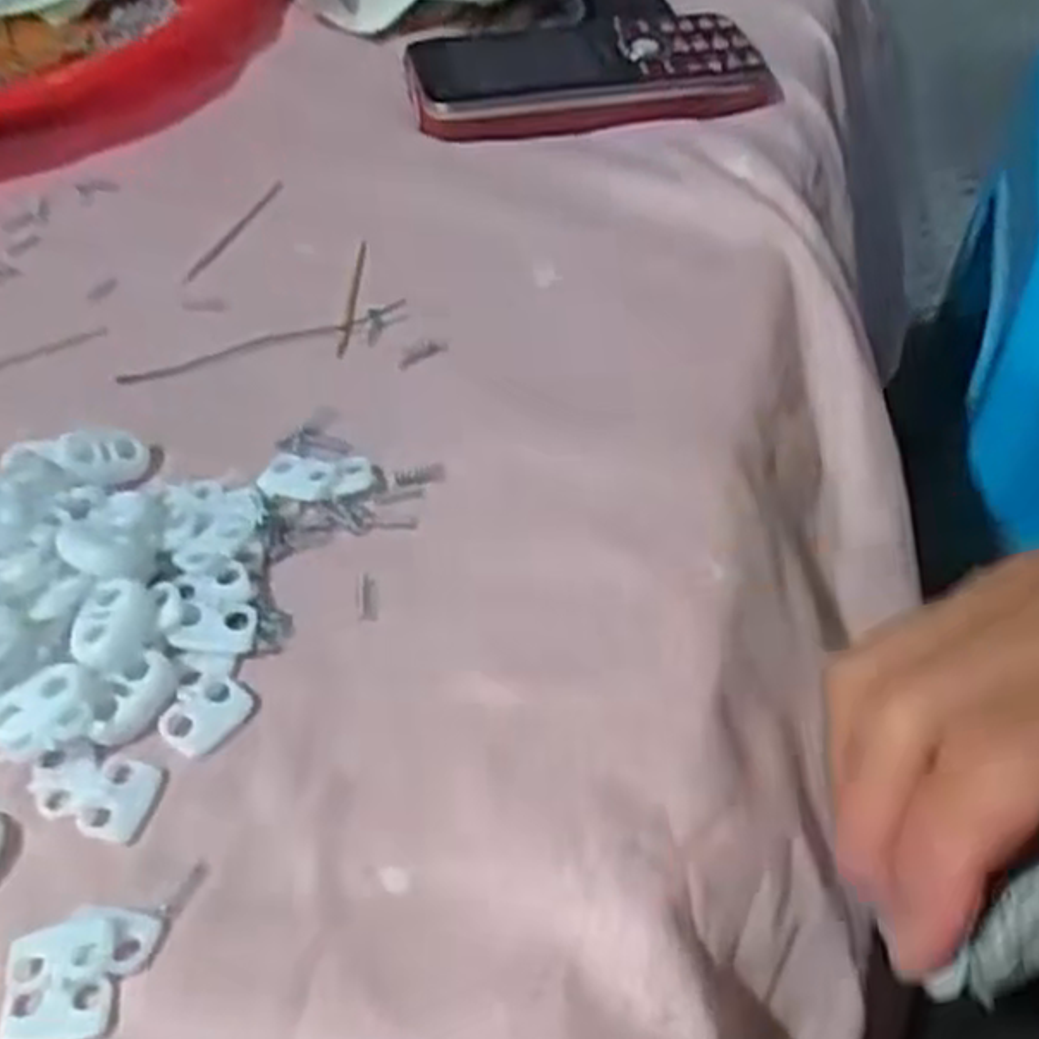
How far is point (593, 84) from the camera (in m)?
0.413
